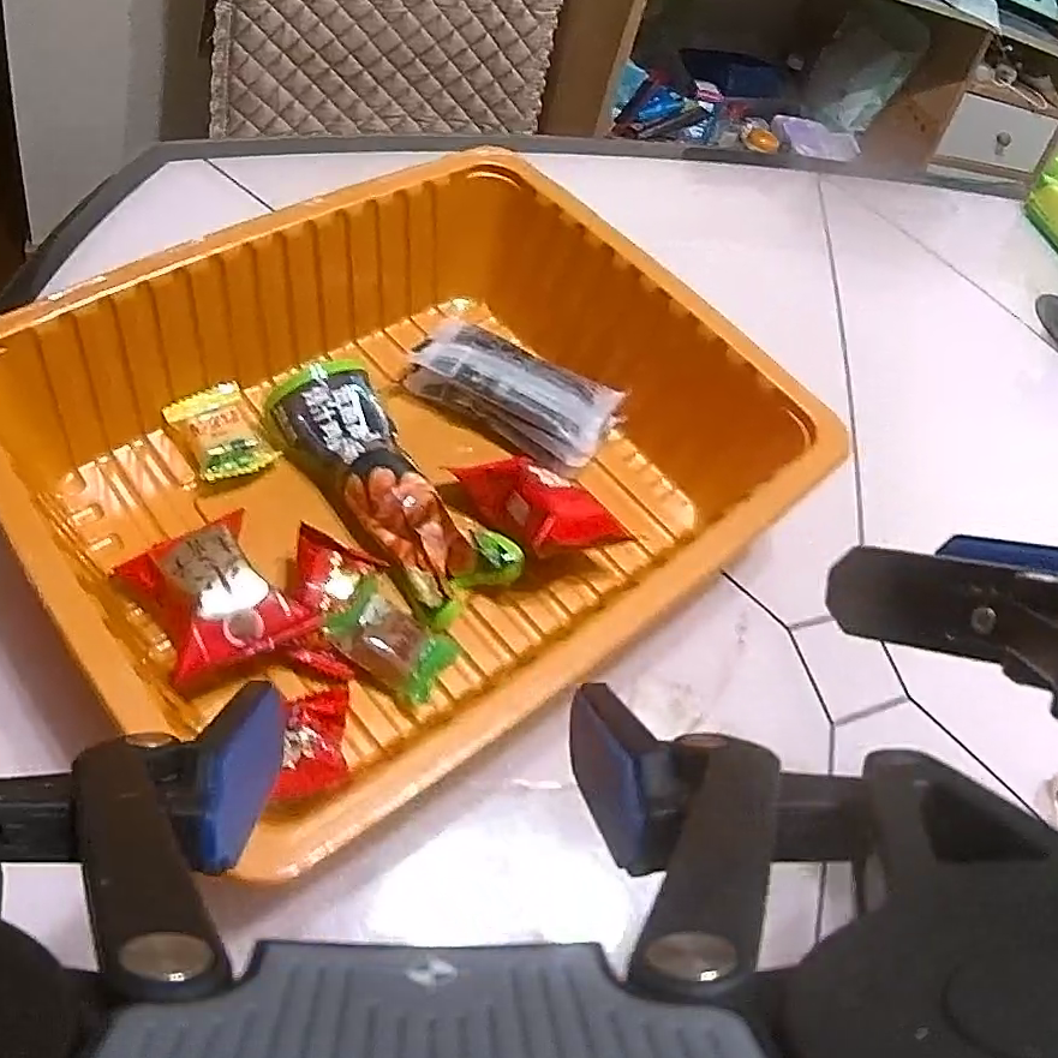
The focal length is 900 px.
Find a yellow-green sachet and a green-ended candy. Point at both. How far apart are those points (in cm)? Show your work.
Yellow-green sachet: pixel (216, 435), depth ≈ 33.9 cm
Green-ended candy: pixel (388, 643), depth ≈ 29.1 cm
Gap in the image plane ≈ 9.9 cm
Depth gap = 33.9 - 29.1 = 4.8 cm
Total distance = √(gap in the image plane² + depth gap²) = √(9.9² + 4.8²) = 11.0 cm
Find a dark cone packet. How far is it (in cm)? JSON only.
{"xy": [364, 474], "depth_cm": 32.5}
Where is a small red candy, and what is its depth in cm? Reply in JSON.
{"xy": [312, 741], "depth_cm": 26.2}
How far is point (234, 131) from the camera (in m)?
1.056
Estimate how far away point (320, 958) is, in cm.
6.1
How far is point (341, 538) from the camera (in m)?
0.333
